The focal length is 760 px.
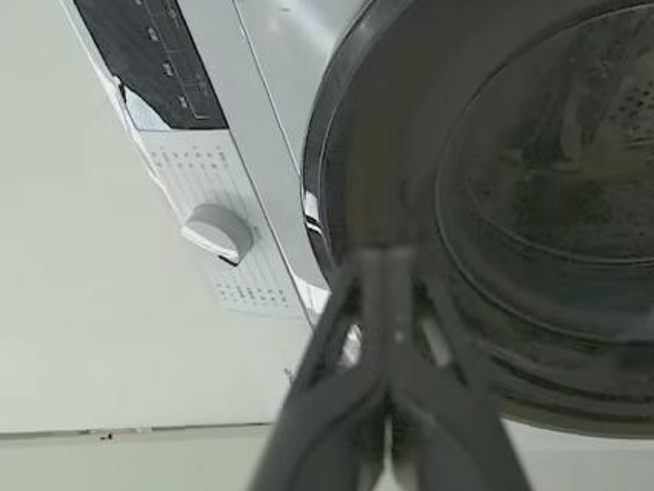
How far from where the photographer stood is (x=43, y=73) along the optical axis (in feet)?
4.033

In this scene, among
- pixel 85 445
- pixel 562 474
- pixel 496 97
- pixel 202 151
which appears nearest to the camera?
pixel 496 97

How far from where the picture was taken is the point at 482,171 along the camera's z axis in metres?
0.546

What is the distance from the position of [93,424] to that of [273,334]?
131.8 cm

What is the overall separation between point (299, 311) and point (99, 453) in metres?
1.373

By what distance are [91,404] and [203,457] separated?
29.4cm

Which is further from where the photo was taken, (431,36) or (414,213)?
(414,213)

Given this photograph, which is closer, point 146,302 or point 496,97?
point 496,97

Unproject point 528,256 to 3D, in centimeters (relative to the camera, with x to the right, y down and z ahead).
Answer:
(16.4, 0.7, 61.0)

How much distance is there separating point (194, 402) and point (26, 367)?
38.4 centimetres

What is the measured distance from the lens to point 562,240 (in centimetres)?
59.9

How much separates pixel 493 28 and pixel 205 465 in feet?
4.926

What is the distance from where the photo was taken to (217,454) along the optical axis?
1754 millimetres

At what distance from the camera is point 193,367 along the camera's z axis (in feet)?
5.449

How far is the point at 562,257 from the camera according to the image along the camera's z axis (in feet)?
2.009

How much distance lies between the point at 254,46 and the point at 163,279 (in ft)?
3.445

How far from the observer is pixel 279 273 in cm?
63.8

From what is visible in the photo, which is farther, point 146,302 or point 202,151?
point 146,302

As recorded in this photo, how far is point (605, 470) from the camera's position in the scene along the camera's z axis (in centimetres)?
145.5

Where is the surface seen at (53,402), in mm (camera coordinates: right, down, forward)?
(-642, 365, 1829)

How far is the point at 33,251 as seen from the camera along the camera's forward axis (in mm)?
1504

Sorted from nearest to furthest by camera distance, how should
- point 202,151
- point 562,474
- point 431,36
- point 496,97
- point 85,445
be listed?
point 431,36 < point 496,97 < point 202,151 < point 562,474 < point 85,445

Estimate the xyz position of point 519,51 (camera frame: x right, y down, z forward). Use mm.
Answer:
(114, -117, 443)
